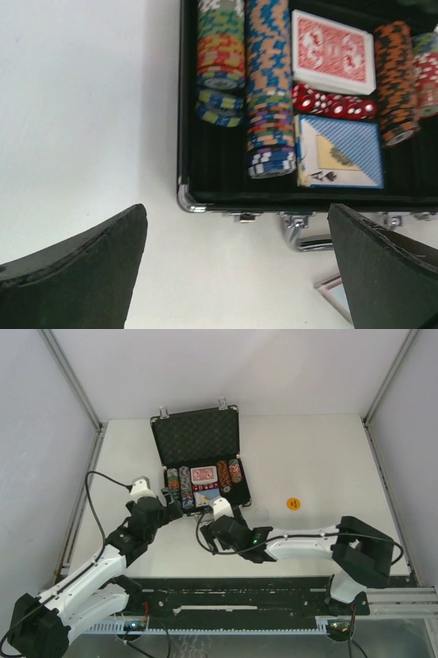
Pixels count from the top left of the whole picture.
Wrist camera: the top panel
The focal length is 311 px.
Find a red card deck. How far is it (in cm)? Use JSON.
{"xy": [333, 50], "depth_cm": 30.1}
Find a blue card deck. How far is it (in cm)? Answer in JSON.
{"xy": [340, 153], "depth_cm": 28.5}
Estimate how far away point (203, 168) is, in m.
0.257
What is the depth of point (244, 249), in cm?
27.2
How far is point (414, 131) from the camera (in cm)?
31.0
